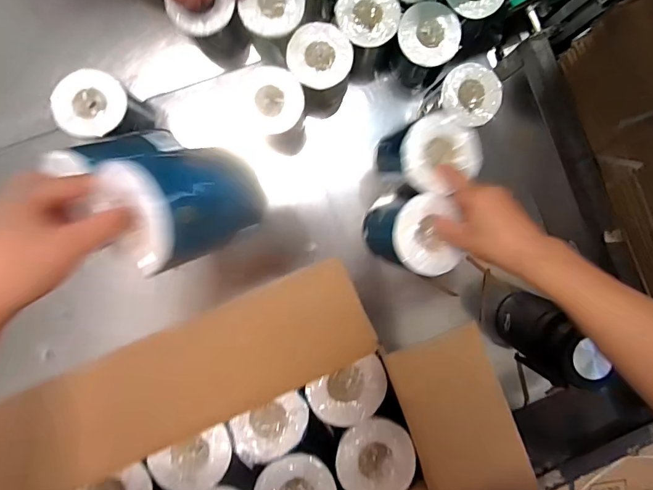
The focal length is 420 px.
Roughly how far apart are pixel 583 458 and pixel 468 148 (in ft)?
1.594

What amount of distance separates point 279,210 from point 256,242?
72mm

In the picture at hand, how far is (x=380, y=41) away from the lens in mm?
584

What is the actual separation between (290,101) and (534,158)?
1.410 ft

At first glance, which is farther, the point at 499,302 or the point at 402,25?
the point at 499,302

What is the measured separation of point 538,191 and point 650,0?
0.354 m

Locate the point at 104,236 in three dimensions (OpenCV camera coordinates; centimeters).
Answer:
(-17.1, -0.9, 34.3)

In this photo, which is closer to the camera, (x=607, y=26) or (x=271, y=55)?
(x=607, y=26)

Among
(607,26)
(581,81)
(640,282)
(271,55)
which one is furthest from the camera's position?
(271,55)

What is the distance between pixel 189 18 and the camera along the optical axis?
0.573m

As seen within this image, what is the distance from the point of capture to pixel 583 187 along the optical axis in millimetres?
568

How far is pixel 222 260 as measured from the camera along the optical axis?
77.1cm

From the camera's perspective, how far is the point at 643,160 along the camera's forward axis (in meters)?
0.488

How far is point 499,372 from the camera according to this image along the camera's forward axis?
74.8 centimetres

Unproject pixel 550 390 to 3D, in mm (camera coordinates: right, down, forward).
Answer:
(403, 258, 754)

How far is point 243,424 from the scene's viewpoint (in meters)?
0.518

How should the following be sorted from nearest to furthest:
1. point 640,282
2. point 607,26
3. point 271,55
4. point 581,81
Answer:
1. point 607,26
2. point 581,81
3. point 640,282
4. point 271,55

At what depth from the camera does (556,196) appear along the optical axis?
0.685m

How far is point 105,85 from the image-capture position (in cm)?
58.3

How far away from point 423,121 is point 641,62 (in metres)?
0.255

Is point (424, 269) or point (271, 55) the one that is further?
point (271, 55)

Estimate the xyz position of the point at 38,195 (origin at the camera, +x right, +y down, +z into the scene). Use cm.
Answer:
(-22.1, -4.0, 34.3)

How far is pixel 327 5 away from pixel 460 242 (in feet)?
1.405
